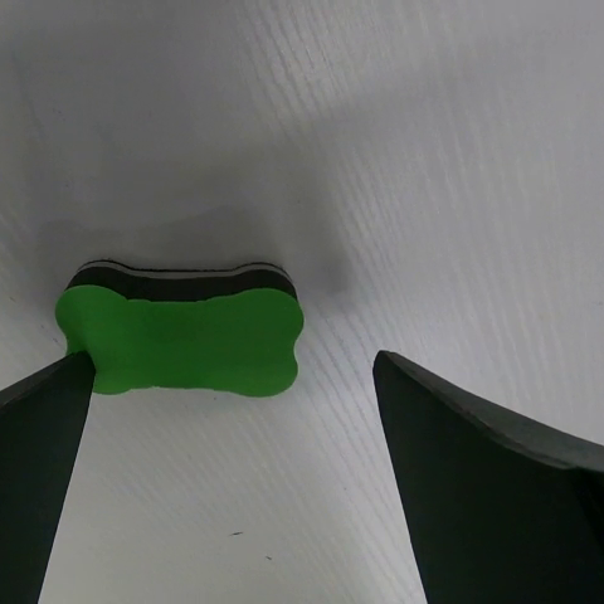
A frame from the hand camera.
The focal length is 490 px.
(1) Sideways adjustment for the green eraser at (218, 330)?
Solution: Just about 0.4cm left.
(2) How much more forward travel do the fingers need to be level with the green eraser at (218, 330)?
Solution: About 0.8cm, forward only.
